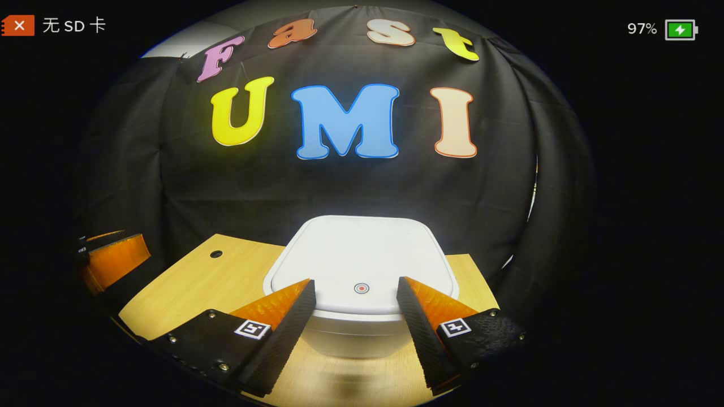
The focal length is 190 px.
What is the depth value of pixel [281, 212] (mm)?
608
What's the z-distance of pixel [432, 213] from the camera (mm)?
613
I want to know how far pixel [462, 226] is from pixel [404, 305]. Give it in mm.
621
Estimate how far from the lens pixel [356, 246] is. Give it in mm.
231
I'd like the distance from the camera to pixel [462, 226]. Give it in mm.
621
